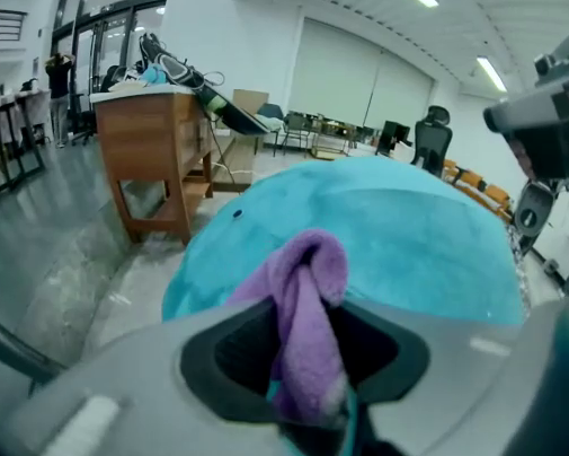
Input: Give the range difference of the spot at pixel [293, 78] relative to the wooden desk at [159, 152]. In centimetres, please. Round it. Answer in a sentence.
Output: Measured from the camera, the spot at pixel [293, 78] sits behind the wooden desk at [159, 152] by 181 cm.
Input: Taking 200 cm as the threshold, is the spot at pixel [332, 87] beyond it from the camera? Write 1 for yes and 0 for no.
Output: 1
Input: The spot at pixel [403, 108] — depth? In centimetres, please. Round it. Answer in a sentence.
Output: From the viewpoint of this photo, the spot at pixel [403, 108] is 285 cm away.
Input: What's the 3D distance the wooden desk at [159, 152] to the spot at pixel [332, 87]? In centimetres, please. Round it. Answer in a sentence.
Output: Measured point to point, the wooden desk at [159, 152] and the spot at pixel [332, 87] are 339 cm apart.
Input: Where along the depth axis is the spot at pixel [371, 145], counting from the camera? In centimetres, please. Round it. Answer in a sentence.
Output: The z-distance from the camera to the spot at pixel [371, 145] is 334 cm.
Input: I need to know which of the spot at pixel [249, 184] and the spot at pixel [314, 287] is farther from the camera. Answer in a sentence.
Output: From the camera's viewpoint, the farther of the spot at pixel [249, 184] and the spot at pixel [314, 287] is the spot at pixel [249, 184].
